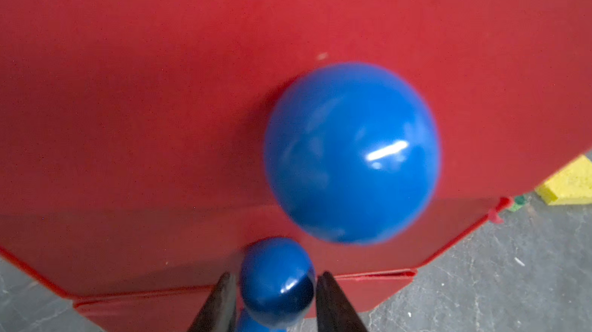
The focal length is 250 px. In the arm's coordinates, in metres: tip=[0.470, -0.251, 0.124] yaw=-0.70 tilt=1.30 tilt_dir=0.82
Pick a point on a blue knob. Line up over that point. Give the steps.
Blue knob: at (278, 272)
Going straight down, the gripper lands at: (275, 281)
Offset right in the image ≈ 0.000 m
Offset up in the image ≈ 0.000 m
Image right, in the arm's axes = (cos(yaw), sin(yaw)) = (cos(-0.70), sin(-0.70)) = (0.765, -0.644)
Image up, in the arm's axes = (-sin(yaw), cos(yaw)) = (0.644, 0.765)
Move = offset right * image right + offset up * image up = 0.000 * (0.765, -0.644) + 0.000 * (0.644, 0.765) = (0.000, 0.000) m
Goal = tip + move = (0.470, -0.251) + (0.000, 0.000) = (0.470, -0.251) m
Distance to move = sqrt(0.000^2 + 0.000^2) = 0.000 m
Already lined up (within 0.02 m)? 0.000 < 0.02, so yes
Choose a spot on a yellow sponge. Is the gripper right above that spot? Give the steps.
Yellow sponge: at (560, 189)
Going straight down, the gripper lands at: (275, 281)
Offset right in the image ≈ 0.368 m
Offset up in the image ≈ 0.149 m
Image right, in the arm's axes = (cos(yaw), sin(yaw)) = (cos(-0.70), sin(-0.70)) = (0.765, -0.644)
Image up, in the arm's axes = (-sin(yaw), cos(yaw)) = (0.644, 0.765)
Move = offset right * image right + offset up * image up = 0.368 * (0.765, -0.644) + 0.149 * (0.644, 0.765) = (0.377, -0.123) m
Goal = tip + move = (0.470, -0.251) + (0.377, -0.123) = (0.847, -0.374) m
Distance to move = sqrt(0.377^2 + (-0.123)^2) = 0.397 m
Lined up (within 0.02 m)? 0.397 >= 0.02, so no
